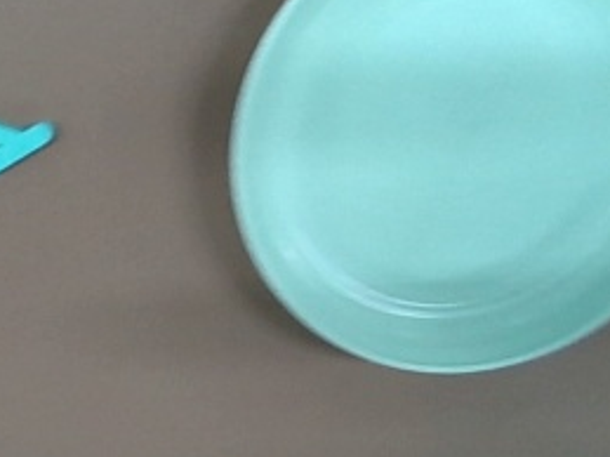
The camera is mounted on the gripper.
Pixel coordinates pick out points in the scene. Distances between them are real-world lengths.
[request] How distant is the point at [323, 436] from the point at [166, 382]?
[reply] about 8.2 cm
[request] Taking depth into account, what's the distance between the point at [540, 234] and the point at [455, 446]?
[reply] about 11.2 cm
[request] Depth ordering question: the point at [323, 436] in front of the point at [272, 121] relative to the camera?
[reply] no
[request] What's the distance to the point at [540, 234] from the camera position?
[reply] about 42.4 cm
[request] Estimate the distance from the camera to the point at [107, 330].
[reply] about 40.5 cm
